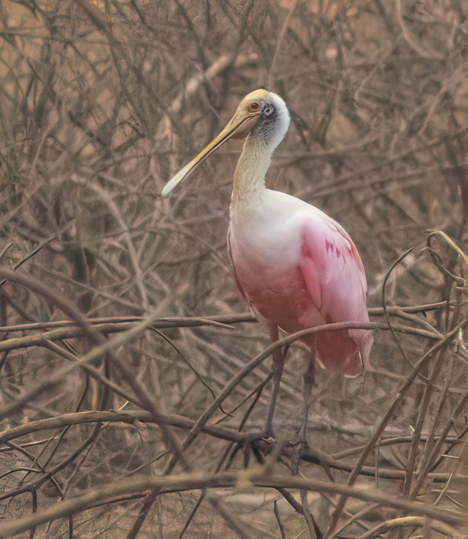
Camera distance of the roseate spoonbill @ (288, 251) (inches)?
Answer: About 54.4 in.
